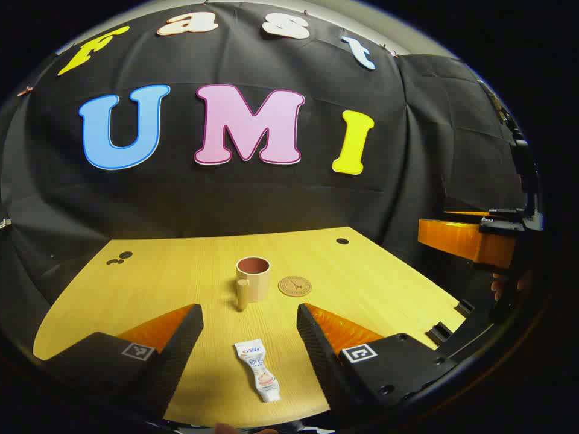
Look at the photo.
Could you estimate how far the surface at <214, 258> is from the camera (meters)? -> 0.557 meters
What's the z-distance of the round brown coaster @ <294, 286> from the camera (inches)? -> 19.0 inches
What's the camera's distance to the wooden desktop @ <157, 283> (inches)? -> 15.2 inches
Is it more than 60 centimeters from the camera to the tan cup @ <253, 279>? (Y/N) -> N
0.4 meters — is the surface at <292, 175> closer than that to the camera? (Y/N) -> N
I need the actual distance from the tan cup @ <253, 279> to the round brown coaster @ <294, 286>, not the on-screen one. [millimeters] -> 147 millimeters
